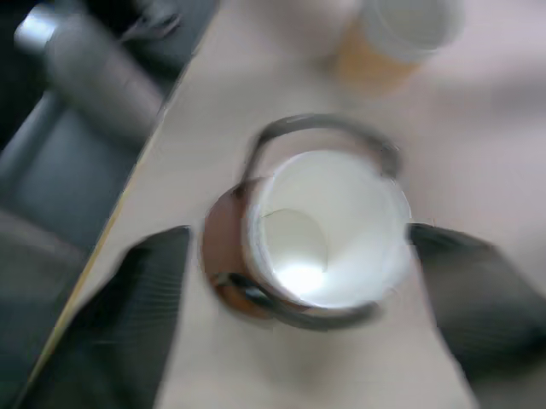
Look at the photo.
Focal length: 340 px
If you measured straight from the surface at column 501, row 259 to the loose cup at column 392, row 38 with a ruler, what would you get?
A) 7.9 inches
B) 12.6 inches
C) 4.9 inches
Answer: A)
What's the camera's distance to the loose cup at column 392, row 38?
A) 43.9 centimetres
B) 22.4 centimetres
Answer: B)
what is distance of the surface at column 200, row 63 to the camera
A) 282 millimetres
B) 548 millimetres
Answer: A)
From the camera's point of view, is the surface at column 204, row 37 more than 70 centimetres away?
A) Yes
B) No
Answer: B)
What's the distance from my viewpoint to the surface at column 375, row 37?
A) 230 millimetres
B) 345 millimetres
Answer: A)
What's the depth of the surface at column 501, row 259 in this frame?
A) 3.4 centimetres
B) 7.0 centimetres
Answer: B)
